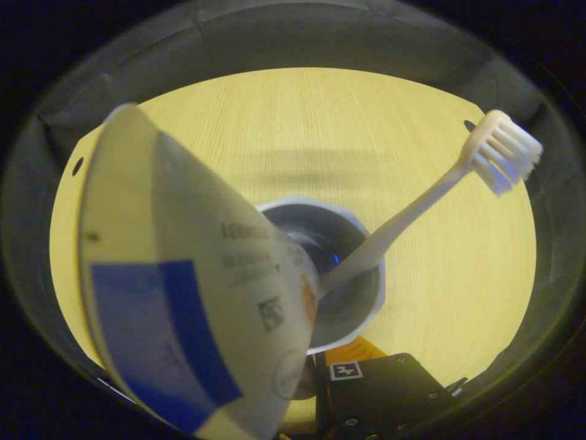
In terms of distance from the camera, by what margin does the desktop at <307, 122> exceed the spot at pixel <406, 307>?
[A] 2.5 inches
[B] 3.6 inches
Answer:
[A] 2.5 inches
Find the distance between the spot at pixel <406, 307> and the desktop at <307, 122>.
[A] 3.4 inches
[B] 10.6 inches
[C] 6.0 inches
Answer:
[B] 10.6 inches
Let me check the distance from the spot at pixel <445, 225> to the spot at pixel <389, 201>.
[A] 2.2 inches
[B] 3.3 inches
Answer:
[B] 3.3 inches
What's the camera depth reading for the spot at pixel <417, 140>?
[A] 6.1 inches
[B] 8.7 inches
[C] 4.2 inches
Answer:
[B] 8.7 inches
So how far away from us is the spot at pixel <296, 179> in this picture?
[A] 8.1 inches
[B] 2.0 inches
[C] 4.0 inches
[D] 1.0 inches
Answer:
[A] 8.1 inches
How much distance lies between the spot at pixel <296, 179> and the spot at pixel <322, 161>, point to point?
[A] 0.9 inches
[B] 0.5 inches
[C] 2.8 inches
[D] 1.6 inches
Answer:
[D] 1.6 inches
Guess how far the spot at pixel <389, 201> is from the lens.
[A] 1.8 inches
[B] 3.8 inches
[C] 7.9 inches
Answer:
[C] 7.9 inches
